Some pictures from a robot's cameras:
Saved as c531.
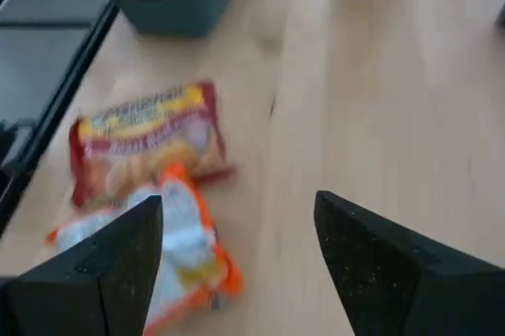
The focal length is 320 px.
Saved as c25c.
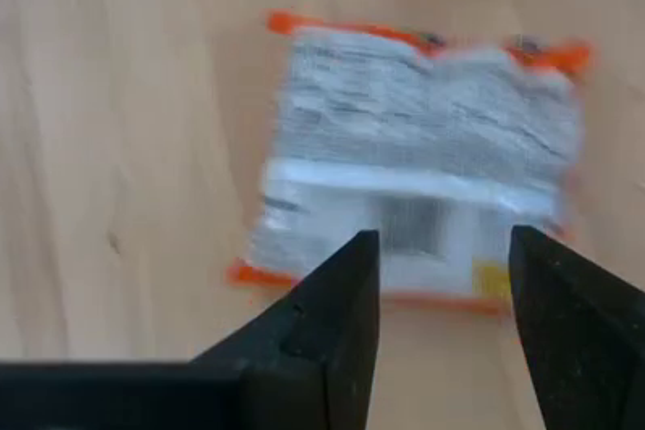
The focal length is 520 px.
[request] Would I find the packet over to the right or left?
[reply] right
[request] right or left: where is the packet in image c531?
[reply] left
